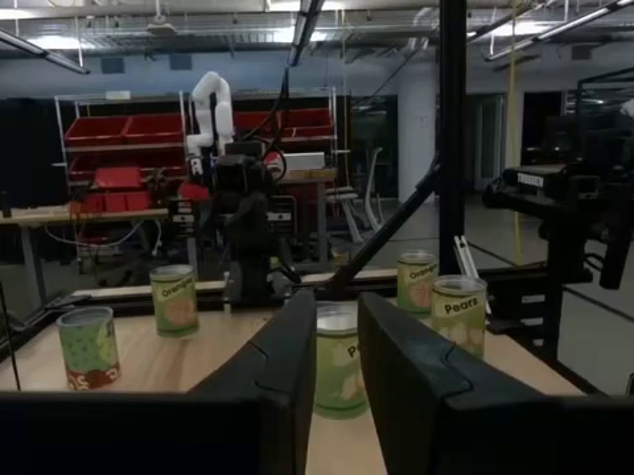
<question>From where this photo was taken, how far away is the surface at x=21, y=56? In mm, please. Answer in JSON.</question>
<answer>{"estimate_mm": 4566}</answer>
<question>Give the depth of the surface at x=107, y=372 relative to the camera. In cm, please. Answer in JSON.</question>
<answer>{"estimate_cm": 52.2}</answer>
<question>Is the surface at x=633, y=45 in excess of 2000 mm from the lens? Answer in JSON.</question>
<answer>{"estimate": true}</answer>
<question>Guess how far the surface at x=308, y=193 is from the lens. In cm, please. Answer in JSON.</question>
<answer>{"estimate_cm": 313.3}</answer>
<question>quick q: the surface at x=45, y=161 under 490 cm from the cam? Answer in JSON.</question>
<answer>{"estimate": true}</answer>
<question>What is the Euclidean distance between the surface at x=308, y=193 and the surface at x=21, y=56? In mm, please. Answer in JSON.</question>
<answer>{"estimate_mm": 3854}</answer>
